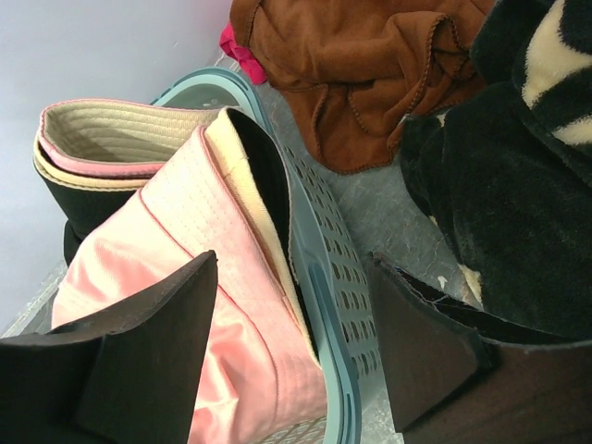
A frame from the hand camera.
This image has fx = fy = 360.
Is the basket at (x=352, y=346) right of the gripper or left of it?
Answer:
From what I can see, right.
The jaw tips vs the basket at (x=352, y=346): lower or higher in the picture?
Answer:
The jaw tips are higher in the picture.
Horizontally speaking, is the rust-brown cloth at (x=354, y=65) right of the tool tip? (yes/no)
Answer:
yes
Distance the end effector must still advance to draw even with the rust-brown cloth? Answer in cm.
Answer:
25cm or so.
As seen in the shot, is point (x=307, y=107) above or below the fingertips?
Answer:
Point (x=307, y=107) appears above the fingertips in the shot.
